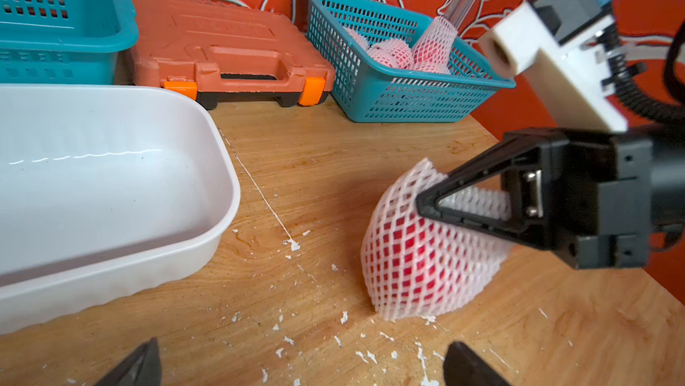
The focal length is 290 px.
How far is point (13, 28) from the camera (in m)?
0.339
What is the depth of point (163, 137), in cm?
28.4
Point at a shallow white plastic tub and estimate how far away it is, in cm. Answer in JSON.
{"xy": [65, 195], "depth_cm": 23.7}
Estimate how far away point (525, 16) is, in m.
0.165
